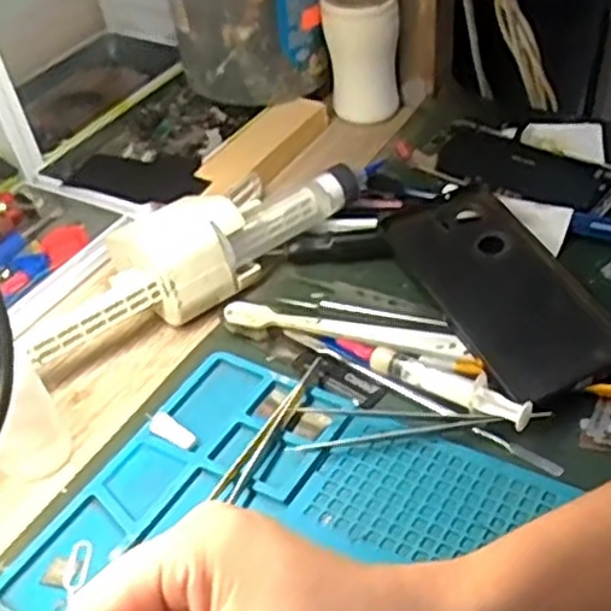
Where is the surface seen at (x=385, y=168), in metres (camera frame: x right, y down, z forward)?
(0.053, -0.085, 0.530)

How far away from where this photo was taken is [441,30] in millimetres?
601

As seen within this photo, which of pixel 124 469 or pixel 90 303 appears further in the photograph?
pixel 90 303

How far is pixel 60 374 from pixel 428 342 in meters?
0.201

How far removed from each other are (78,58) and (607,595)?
2.139 feet

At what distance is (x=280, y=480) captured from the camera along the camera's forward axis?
1.214ft

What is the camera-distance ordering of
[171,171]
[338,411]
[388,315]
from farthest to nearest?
[171,171]
[388,315]
[338,411]

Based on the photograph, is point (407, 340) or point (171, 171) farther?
point (171, 171)

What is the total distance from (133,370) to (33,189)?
18.5 cm

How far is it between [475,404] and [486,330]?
0.199ft

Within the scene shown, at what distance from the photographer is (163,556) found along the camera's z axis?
230 mm

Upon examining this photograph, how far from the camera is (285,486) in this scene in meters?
0.367

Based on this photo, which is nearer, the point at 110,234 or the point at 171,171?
the point at 110,234

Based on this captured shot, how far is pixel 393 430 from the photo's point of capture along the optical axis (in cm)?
38.5

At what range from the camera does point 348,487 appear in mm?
366

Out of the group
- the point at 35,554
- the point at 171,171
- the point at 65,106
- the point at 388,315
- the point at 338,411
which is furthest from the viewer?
the point at 65,106

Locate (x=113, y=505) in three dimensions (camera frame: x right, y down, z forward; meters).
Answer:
(-0.088, 0.094, 0.370)

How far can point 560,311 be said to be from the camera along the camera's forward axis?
0.420 metres

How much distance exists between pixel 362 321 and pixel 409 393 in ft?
0.188

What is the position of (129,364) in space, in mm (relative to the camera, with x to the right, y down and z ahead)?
(-95, 35, 454)

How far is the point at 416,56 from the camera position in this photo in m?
0.615

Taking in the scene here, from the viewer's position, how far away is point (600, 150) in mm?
559

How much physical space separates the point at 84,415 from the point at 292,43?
31.1cm
